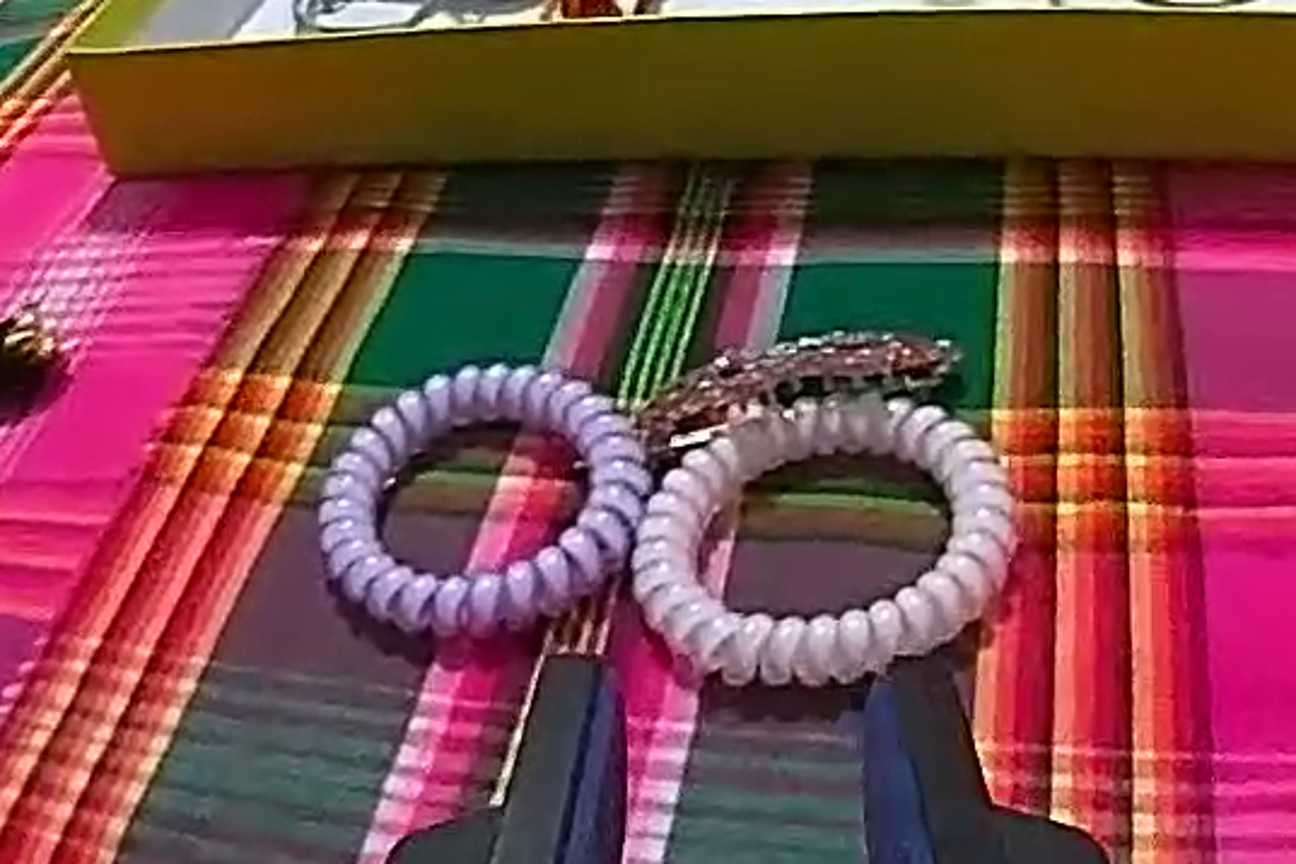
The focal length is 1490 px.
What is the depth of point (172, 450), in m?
0.252
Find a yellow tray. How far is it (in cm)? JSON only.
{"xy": [746, 102], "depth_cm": 28.3}
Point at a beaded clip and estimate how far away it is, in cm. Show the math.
Position in the image: (807, 372)
Endpoints: (639, 428), (956, 345)
Apparent size = √((956 - 639)² + (428 - 345)²) = 328 px
Real size ≈ 5.2 cm
Depth = focal length × real size / apparent size = 1490 × 5.2 / 328 = 23.6 cm
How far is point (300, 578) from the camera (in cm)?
22.4
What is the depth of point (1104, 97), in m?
0.267
